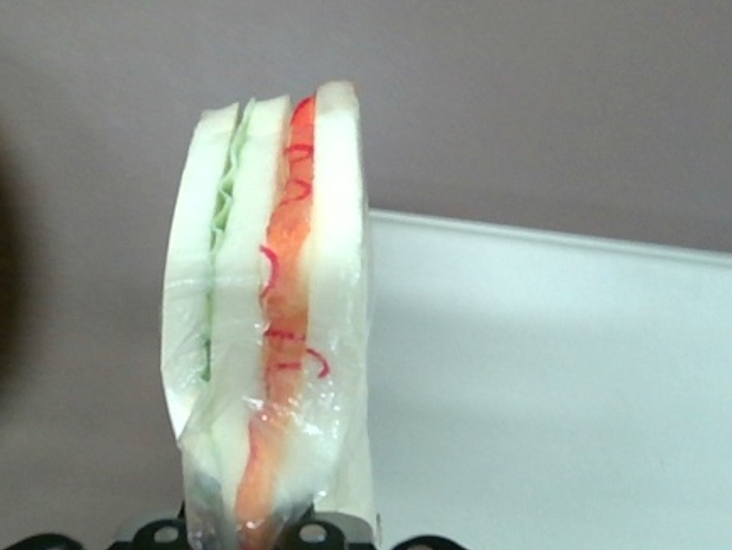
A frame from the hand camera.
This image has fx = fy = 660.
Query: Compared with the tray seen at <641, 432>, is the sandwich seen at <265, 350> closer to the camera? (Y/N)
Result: Y
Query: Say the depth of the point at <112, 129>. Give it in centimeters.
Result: Maybe 35.3 centimeters.
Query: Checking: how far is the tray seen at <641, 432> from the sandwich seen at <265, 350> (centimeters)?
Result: About 32.1 centimeters, straight-line.
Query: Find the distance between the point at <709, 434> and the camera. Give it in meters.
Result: Its depth is about 0.403 meters.
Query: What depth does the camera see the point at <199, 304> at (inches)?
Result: Approximately 6.1 inches.
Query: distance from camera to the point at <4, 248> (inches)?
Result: I'd estimate 14.0 inches.
